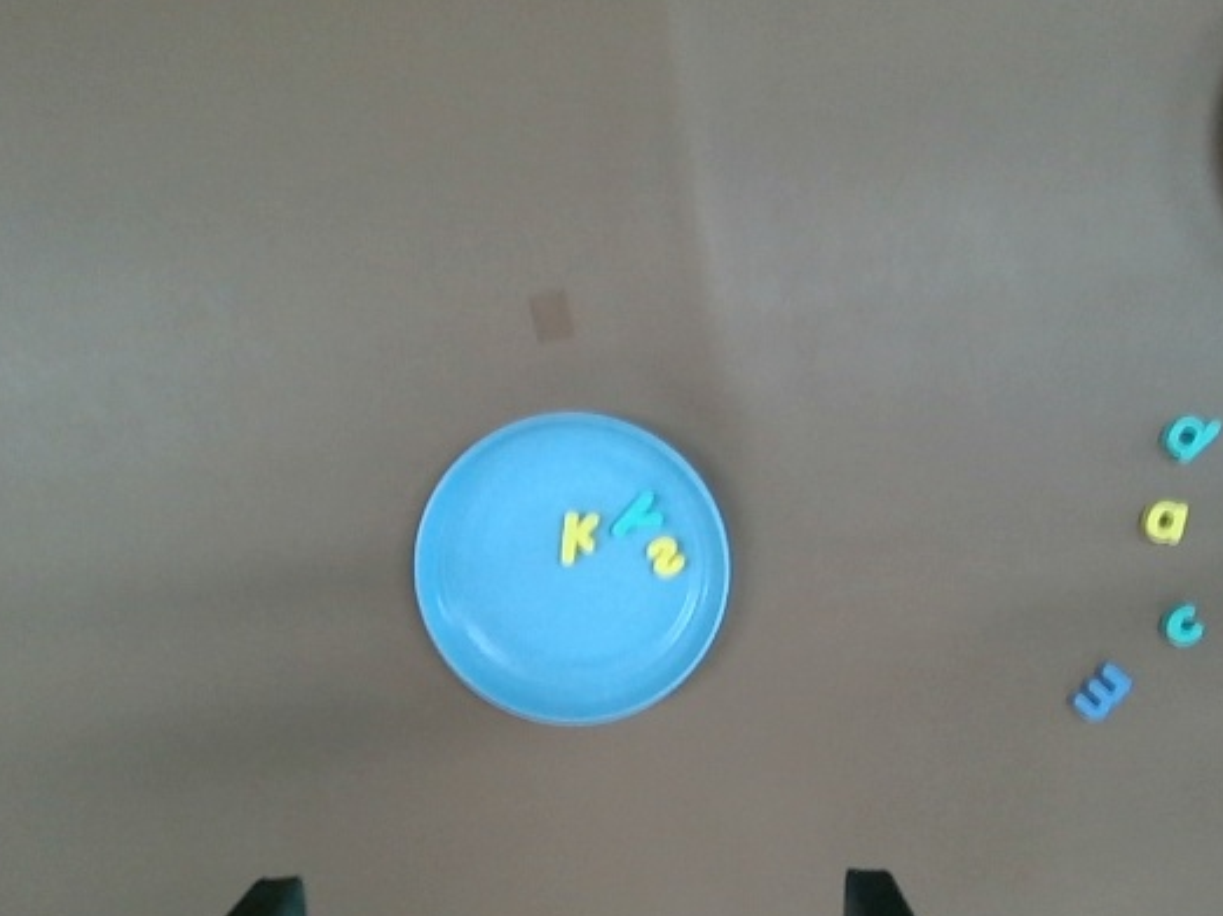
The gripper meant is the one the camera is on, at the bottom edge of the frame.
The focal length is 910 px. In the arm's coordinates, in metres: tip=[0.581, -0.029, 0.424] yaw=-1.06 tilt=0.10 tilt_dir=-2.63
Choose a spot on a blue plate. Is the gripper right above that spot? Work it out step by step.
Blue plate: at (572, 568)
Going straight down, the gripper lands at: (621, 519)
Gap right in the image ~ -0.032 m
Gap up in the image ~ -0.033 m
Image right, in the arm's axes = (cos(yaw), sin(yaw)) = (cos(-1.06), sin(-1.06)) = (0.489, -0.872)
Image up, in the arm's axes = (-sin(yaw), cos(yaw)) = (0.872, 0.489)
Move = gap right * image right + gap up * image up = -0.032 * (0.489, -0.872) + (-0.033) * (0.872, 0.489) = (-0.044, 0.012) m
Target = tip + move = (0.581, -0.029) + (-0.044, 0.012) = (0.537, -0.017) m
Distance to move = sqrt((-0.044)**2 + 0.012**2) = 0.046 m
Lined up (within 0.02 m)? 0.046 >= 0.02, so no
